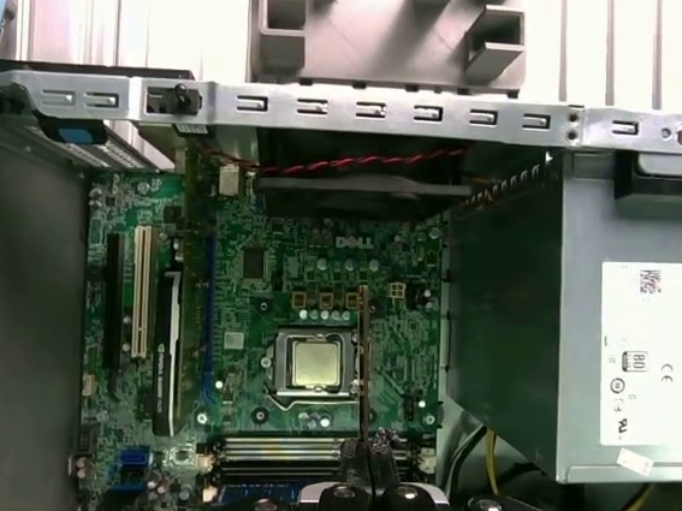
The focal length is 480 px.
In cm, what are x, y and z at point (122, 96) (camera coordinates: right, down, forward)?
(-7.9, -5.7, 17.2)

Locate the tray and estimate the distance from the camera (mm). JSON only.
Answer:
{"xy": [374, 27], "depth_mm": 355}

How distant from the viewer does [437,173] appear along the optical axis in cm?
19.9

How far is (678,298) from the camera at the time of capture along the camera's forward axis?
205mm

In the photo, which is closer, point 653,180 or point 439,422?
point 653,180

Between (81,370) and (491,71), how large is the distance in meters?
0.358

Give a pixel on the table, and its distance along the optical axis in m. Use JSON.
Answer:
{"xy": [663, 39], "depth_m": 0.383}

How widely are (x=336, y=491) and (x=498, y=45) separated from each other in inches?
12.14

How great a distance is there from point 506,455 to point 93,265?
324 millimetres

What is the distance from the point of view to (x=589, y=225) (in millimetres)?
203

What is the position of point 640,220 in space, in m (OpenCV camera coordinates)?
(0.129, -0.015, 0.205)

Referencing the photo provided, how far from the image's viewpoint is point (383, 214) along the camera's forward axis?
0.920 feet

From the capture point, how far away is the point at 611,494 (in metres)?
0.302

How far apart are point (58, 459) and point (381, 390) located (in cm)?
21.2

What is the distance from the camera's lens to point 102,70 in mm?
193

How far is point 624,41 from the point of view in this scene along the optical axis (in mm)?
380

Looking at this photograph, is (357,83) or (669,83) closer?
(357,83)

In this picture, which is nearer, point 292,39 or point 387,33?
point 292,39

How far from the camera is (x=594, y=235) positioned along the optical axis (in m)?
0.203
